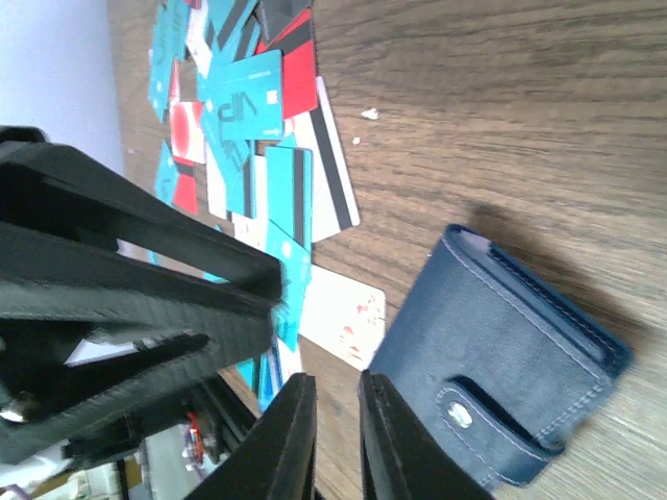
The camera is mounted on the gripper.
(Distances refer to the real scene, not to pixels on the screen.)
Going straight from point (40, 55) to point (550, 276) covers 70.9 cm.
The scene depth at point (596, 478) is 14.2 cm.
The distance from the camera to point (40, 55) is 57.0 cm.
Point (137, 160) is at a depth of 56.0 cm.
